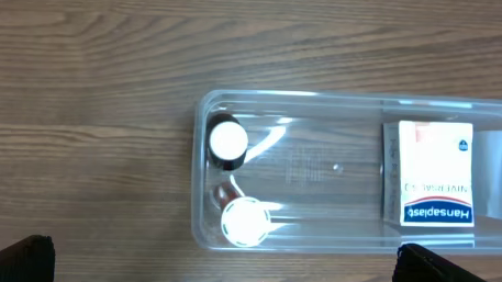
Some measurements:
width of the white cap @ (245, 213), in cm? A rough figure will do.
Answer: 3 centimetres
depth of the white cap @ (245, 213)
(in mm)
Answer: 243 millimetres
